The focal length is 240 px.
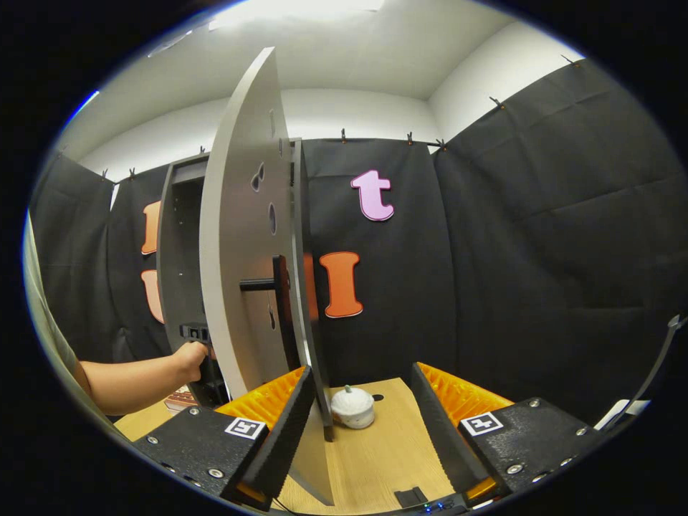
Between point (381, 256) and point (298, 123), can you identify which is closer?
point (381, 256)

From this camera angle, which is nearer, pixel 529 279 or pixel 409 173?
pixel 529 279

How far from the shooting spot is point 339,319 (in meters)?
1.00

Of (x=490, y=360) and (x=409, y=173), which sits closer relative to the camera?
(x=490, y=360)

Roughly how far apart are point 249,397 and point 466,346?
1.19 m

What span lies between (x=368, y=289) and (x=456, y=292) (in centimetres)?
46.5

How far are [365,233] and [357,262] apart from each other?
0.16 m

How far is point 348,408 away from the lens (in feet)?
1.88

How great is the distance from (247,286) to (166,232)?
530mm

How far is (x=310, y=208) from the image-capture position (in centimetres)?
104.4

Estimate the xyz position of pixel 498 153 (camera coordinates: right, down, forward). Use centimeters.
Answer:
(69.8, -55.5, 76.8)

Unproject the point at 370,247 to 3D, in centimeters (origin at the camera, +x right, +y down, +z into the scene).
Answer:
(12.4, -5.5, 105.2)

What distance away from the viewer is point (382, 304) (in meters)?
1.03

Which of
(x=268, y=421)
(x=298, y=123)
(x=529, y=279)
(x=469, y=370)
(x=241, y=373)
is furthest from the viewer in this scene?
(x=298, y=123)

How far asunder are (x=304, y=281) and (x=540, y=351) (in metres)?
0.95

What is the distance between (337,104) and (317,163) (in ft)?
3.31

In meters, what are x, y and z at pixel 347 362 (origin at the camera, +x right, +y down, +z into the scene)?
(0.012, 0.567, 0.984)

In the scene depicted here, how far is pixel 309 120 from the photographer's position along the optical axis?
1459 millimetres

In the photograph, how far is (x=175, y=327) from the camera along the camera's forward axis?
0.46m

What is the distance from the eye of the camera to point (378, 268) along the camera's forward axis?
3.425 ft

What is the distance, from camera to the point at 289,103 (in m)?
1.46

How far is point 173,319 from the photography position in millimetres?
469

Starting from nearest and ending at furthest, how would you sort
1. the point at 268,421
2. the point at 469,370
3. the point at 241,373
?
the point at 268,421 < the point at 241,373 < the point at 469,370
